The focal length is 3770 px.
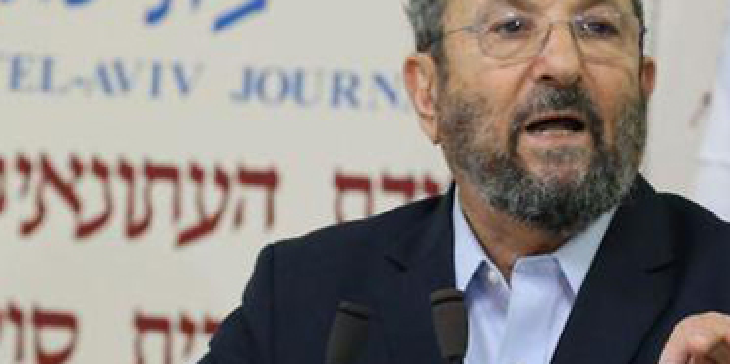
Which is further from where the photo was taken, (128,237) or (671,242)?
(128,237)

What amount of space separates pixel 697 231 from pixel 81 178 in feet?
9.92

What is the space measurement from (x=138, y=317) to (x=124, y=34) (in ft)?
1.96

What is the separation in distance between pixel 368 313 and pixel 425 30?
3.43 feet

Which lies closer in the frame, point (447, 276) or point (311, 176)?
point (447, 276)

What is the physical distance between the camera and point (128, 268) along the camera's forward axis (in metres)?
7.98

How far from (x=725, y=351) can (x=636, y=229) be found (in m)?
1.23

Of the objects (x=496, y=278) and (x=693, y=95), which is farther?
(x=693, y=95)

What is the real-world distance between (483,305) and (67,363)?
113 inches

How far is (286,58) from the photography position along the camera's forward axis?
7.84m

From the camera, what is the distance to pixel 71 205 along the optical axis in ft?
26.2

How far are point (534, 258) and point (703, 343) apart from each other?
1352 mm

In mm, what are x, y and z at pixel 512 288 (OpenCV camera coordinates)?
(201, 145, 5136)

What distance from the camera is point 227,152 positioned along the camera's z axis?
7900 mm

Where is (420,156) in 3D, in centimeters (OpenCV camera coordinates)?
(11, -5, 776)

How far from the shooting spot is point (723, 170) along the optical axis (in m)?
6.99

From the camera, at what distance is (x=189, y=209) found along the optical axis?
7936 millimetres

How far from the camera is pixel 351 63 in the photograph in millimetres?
7795

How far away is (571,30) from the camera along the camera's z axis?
16.7 ft

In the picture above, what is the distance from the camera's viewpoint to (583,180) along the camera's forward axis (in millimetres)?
4990

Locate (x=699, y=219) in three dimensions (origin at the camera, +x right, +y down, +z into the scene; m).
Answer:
(0.46, 0.05, 5.20)
